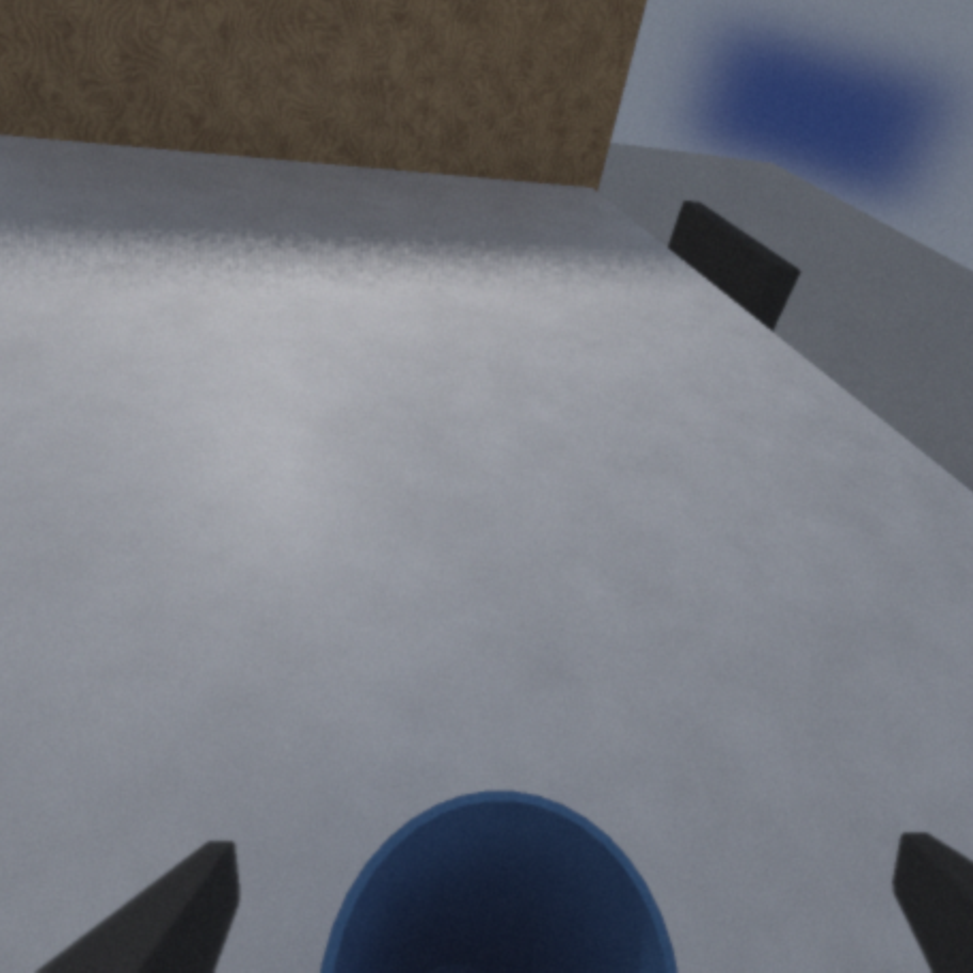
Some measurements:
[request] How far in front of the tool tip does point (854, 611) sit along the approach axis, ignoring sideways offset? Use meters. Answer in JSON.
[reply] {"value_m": 0.321}
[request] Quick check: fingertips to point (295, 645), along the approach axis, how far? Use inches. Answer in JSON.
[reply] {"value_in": 9.1}
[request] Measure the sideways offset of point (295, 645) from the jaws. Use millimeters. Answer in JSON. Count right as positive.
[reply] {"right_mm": -121}
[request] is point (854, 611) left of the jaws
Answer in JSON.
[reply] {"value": false}
